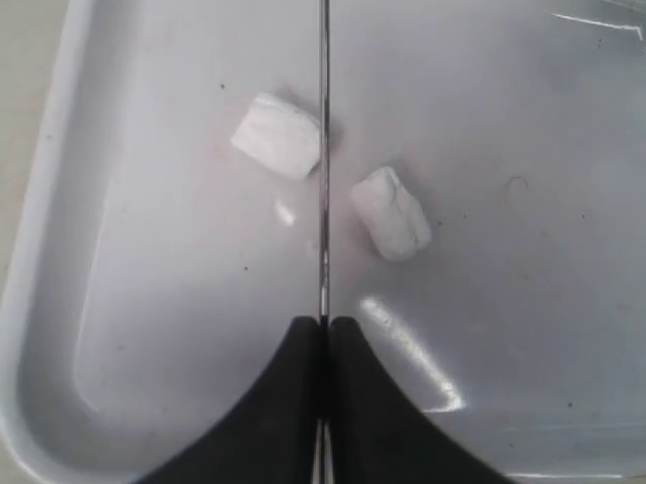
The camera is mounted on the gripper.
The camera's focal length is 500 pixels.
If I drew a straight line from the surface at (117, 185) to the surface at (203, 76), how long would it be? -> About 44 mm, straight-line.
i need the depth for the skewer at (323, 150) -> About 163 mm.
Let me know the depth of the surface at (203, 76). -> Estimated at 156 mm.
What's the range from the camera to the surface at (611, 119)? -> Around 206 mm.
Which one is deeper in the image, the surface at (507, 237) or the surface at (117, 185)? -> I'd go with the surface at (507, 237).
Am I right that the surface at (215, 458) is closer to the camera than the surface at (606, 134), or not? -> yes
